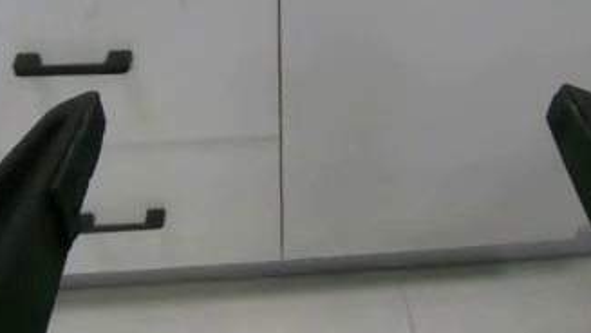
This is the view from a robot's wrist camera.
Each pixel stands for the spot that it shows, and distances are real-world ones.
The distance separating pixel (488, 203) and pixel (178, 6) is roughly 44 cm.
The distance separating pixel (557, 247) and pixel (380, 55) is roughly 49 cm.
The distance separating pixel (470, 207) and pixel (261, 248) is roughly 26 cm.
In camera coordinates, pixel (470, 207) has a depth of 73 cm.
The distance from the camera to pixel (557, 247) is 87 cm.
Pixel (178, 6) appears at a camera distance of 50 cm.
